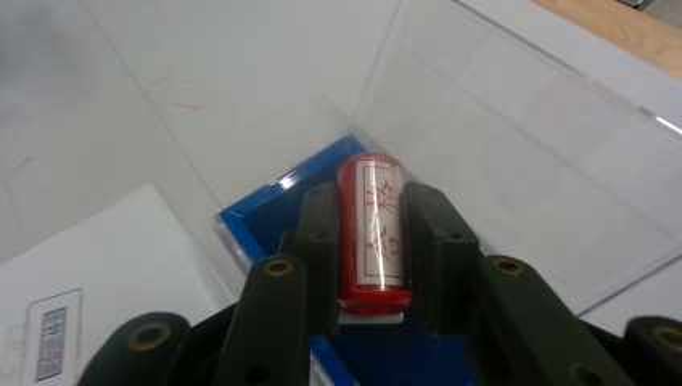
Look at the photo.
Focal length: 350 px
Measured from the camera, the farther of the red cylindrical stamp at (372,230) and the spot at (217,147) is the spot at (217,147).
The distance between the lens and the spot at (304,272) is 6.8 centimetres.
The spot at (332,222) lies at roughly 8.4 centimetres from the camera.
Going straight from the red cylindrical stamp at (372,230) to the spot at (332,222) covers 1.2 centimetres.
